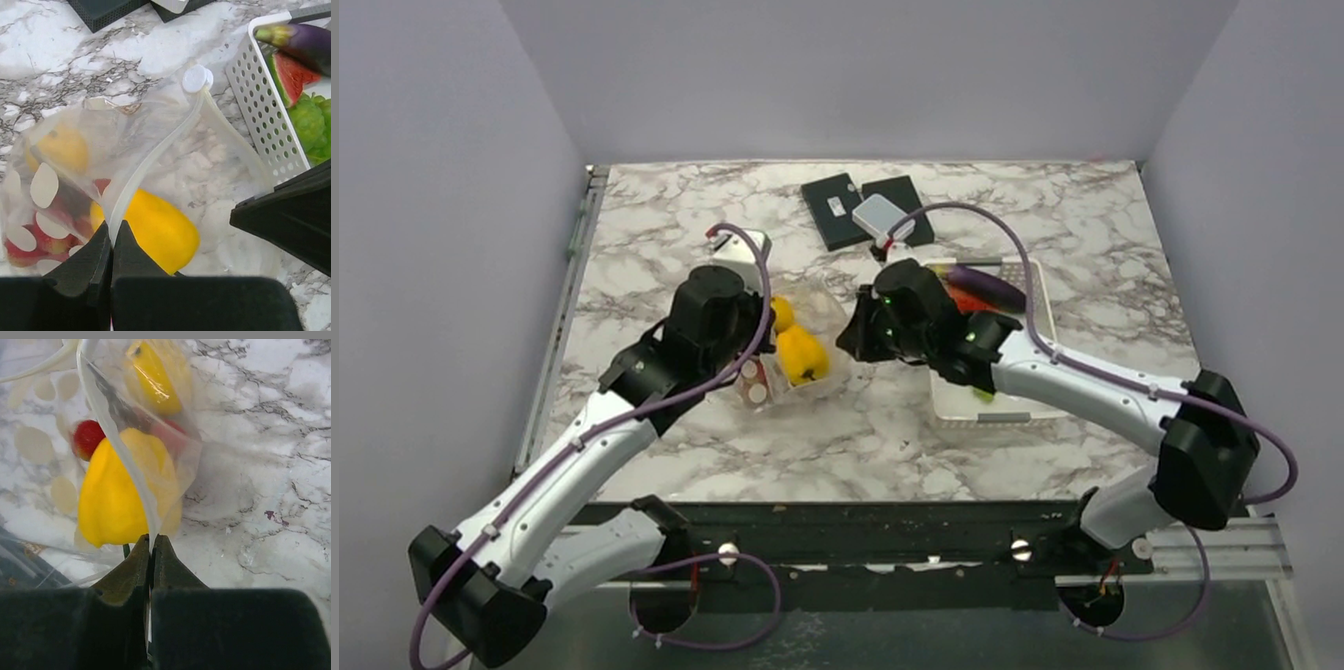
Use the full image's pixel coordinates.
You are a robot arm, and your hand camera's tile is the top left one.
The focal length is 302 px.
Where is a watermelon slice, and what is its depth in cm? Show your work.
Position in the image: (289, 77)
Edges: (269, 56), (302, 90)
Size in the image = √((302 − 269)² + (90 − 56)²) = 47 px
Physical size ≈ 6.1 cm
Depth = focal length × physical size / size in the image = 302 × 6.1 / 47 = 39.2 cm
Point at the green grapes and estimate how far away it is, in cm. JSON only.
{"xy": [315, 127], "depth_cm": 34.6}
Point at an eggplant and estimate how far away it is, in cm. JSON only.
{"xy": [315, 47], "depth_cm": 36.6}
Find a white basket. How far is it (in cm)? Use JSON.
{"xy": [250, 84], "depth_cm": 37.6}
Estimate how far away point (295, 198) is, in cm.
17.7
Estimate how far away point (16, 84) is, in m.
0.38
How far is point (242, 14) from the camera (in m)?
0.45
